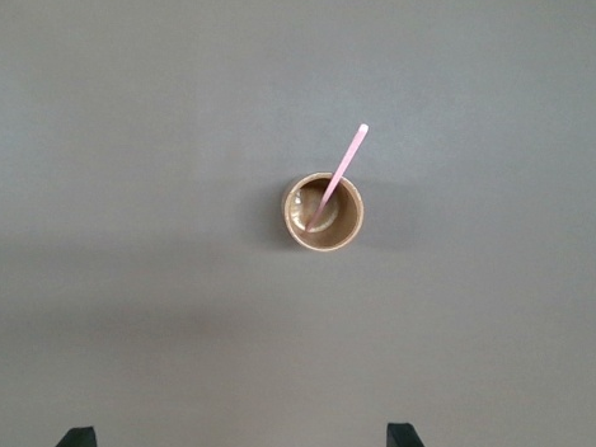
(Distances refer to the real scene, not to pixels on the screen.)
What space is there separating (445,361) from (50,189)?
56.7 centimetres

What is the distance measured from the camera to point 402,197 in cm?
64.0

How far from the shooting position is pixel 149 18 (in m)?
0.60

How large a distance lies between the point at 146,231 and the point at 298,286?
0.21 m

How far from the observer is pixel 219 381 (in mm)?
652

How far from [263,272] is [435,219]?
23.2 centimetres

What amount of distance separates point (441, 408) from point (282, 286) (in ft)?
0.92

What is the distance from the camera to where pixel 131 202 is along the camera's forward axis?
622 mm

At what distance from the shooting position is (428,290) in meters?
0.65

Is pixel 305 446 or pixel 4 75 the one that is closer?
pixel 4 75

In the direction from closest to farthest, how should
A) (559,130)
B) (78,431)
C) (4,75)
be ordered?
(78,431)
(4,75)
(559,130)

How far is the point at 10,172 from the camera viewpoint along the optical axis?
2.003 feet

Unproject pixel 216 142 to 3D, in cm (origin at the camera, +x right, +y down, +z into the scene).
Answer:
(-10.2, -10.1, 62.1)

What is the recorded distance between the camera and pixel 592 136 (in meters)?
0.64

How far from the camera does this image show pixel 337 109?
0.62 meters

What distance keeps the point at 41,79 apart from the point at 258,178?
29.4cm

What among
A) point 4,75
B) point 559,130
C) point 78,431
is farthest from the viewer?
point 559,130

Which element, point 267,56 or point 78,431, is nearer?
point 78,431

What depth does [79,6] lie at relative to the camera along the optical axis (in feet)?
1.96

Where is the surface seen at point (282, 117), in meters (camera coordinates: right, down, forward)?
(-0.019, -0.131, 0.622)

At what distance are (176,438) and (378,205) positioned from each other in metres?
0.42

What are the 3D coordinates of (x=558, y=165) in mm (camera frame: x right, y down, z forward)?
(332, -73, 645)

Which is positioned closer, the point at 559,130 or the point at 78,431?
the point at 78,431
